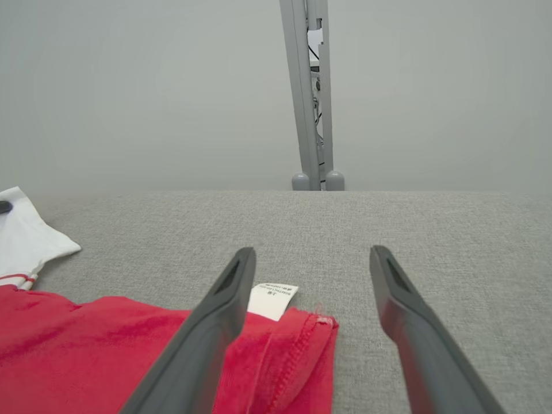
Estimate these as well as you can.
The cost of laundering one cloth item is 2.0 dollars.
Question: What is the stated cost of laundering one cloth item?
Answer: The stated cost is 2.0 dollars.

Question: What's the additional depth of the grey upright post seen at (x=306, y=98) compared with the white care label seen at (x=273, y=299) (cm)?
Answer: 35.8 cm

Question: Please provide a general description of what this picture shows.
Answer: The picture shows a red fabric item with a white label lying on a grey textured surface between two gripper fingers, with some white fabric at the left and a grey metal post in front of a pale wall.

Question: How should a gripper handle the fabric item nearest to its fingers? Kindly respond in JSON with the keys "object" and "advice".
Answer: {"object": "red fabric item", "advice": "Pinch a fold of the cloth gently between the fingers and lift slowly, avoiding pulling on the label."}

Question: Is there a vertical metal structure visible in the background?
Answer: Yes, there is.

